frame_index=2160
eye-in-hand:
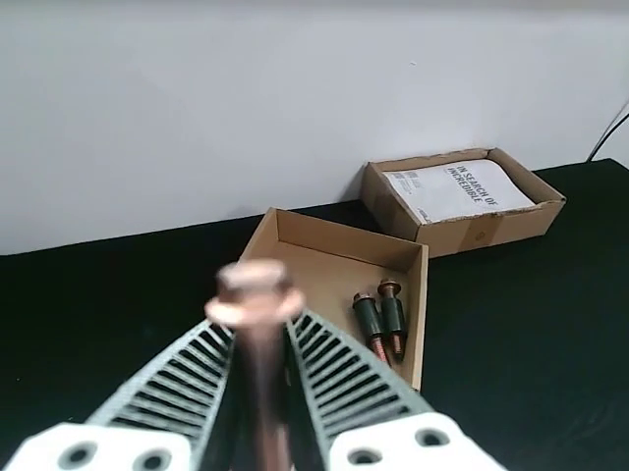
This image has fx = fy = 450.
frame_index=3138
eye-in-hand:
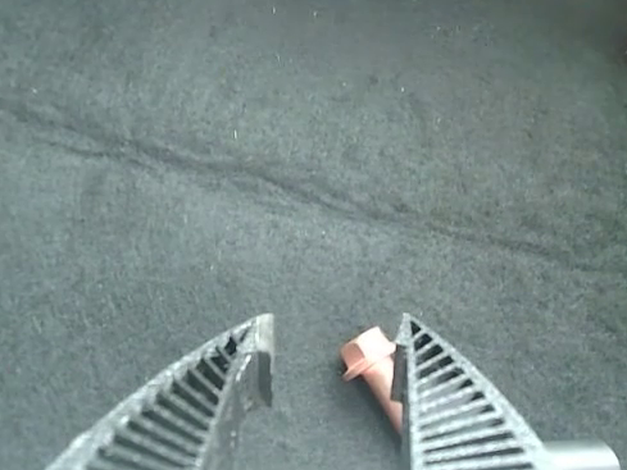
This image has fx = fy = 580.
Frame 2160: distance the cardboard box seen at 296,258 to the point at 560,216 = 14 in
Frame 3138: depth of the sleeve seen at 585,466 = 7 in
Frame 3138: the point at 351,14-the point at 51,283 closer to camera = the point at 51,283
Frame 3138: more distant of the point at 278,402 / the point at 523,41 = the point at 523,41
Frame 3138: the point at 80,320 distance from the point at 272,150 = 3 in
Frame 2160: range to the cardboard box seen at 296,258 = 18 in
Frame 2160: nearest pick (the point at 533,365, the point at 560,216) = the point at 533,365
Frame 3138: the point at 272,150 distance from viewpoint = 8 in
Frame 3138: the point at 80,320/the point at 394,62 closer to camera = the point at 80,320
